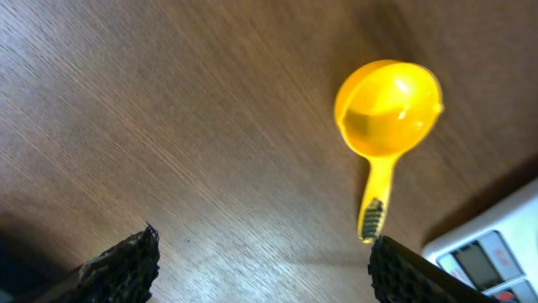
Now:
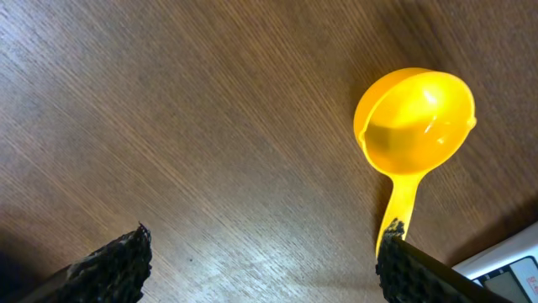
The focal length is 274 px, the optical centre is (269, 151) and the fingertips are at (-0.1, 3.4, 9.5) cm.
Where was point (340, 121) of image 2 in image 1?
[323, 109]
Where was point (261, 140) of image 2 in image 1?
[251, 127]
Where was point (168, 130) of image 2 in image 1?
[166, 119]
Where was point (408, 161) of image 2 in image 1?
[384, 144]
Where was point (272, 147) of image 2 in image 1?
[262, 134]
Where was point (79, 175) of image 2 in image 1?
[83, 162]
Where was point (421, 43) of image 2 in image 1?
[394, 38]
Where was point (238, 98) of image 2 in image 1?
[229, 89]
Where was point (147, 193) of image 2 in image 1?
[147, 178]
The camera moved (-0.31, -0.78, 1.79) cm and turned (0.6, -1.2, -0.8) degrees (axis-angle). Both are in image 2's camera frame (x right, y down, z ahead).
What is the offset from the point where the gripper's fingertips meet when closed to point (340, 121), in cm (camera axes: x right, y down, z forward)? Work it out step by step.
In image 1: (323, 109)
Lens distortion: small
Without the rotation = (323, 109) rotated by (-0.6, 1.2, 0.8) degrees = (329, 113)
Parallax in x = 329 − 340 = -11 px
Pixels from centre = 329 − 269 = 60 px
Depth = (focal length × move right − pixels from centre × move ahead) / parallax = (274 × (-0.31) − 60 × 1.79) / (-11) = (-84.94 − 107.4) / (-11) = -192.34 / (-11) = 17.5 cm
Right of the camera = (x − centre x) × depth / focal length = (340 − 269) × 17.5 / 274 = 4.5 cm
Down from the camera = (y − centre y) × depth / focal length = (121 − 151) × 17.5 / 274 = -1.9 cm
Offset = (right, down, depth) − fingertips = (4.5, -1.9, 17.5) − (-0.1, 3.4, 9.5) = (4.6, -5.3, 8.0) cm
Is that point where the fingertips would close? no
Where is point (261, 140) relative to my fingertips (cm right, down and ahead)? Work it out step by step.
In image 1: (251, 127)
Lens distortion: small
Without the rotation = (251, 127) rotated by (-0.6, 1.2, 0.8) degrees = (257, 130)
Parallax in y = 130 − 140 = -10 px
Pixels from centre = 130 − 151 = -21 px
Depth = (focal length × move down − pixels from centre × move ahead) / parallax = (274 × (-0.78) − (-21) × 1.79) / (-10) = (-213.72 − (-37.59)) / (-10) = -176.13 / (-10) = 17.6 cm
Right of the camera = (x − centre x) × depth / focal length = (261 − 269) × 17.6 / 274 = -0.5 cm
Down from the camera = (y − centre y) × depth / focal length = (140 − 151) × 17.6 / 274 = -0.7 cm
Offset = (right, down, depth) − fingertips = (-0.5, -0.7, 17.6) − (-0.1, 3.4, 9.5) = (-0.4, -4.1, 8.1) cm
Is that point where the fingertips would close? no
